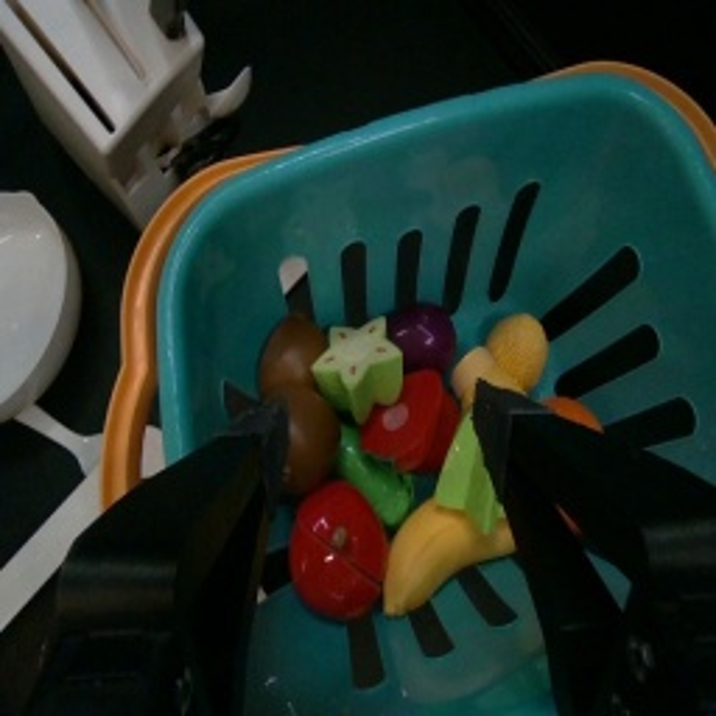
Range to the spot at pixel (627, 538), in cm?
7.4 centimetres
In the actual world, the spot at pixel (658, 583) is how far from the spot at pixel (627, 543), in cm?
0.6 centimetres
depth from camera for the spot at pixel (180, 560)
Measure in cm.
7.1 centimetres
i need the depth for the spot at pixel (79, 678)
Measure in cm.
6.6 centimetres
How far is the spot at pixel (155, 664) from where the picture was taken, in cm?
6.7 centimetres
If I drew a straight line from the spot at pixel (155, 664) to the spot at pixel (79, 678), how long would it be, in cm?
1.1 centimetres
Work out how far the spot at pixel (658, 583) is from the camera's viewpoint. Measure in cm.
7.0 centimetres
